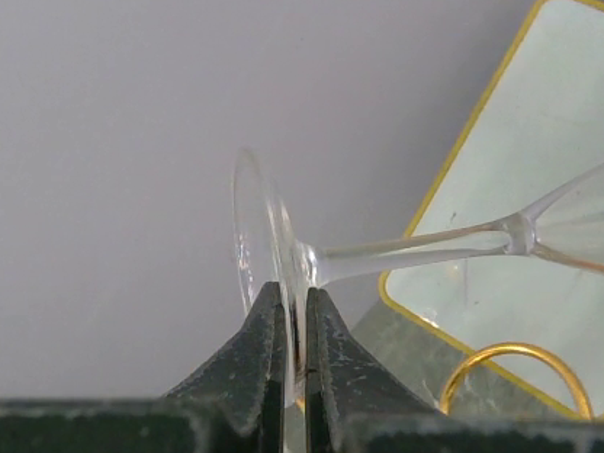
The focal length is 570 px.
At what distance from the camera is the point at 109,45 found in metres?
0.403

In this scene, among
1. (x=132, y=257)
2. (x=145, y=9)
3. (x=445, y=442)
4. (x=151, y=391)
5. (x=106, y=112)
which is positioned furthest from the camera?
(x=151, y=391)

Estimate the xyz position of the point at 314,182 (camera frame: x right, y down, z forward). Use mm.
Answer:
(12, -42, 546)

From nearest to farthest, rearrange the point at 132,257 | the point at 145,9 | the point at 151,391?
the point at 145,9 < the point at 132,257 < the point at 151,391

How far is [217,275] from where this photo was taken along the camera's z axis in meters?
0.579

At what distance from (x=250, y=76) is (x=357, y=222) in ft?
0.690

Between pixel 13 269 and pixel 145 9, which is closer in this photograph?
pixel 145 9

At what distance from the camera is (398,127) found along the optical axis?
53.7 cm

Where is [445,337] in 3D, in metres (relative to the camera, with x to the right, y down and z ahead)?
(0.121, 0.094, 0.479)

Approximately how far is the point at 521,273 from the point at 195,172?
286mm

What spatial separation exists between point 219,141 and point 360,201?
169 mm

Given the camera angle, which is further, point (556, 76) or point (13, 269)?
point (13, 269)

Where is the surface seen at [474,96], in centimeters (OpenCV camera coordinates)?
(16.5, -12.4, 54.3)

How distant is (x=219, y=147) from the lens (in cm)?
48.7

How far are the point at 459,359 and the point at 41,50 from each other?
467 millimetres

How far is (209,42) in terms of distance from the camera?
1.402ft

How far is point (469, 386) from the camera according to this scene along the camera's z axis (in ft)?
1.843

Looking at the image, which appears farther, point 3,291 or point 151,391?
point 151,391

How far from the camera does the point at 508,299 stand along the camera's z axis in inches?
18.23

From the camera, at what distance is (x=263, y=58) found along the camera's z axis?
450 mm

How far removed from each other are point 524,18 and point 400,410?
51.5cm

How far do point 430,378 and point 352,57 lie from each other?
0.340 meters

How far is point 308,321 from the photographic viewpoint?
11.6 centimetres
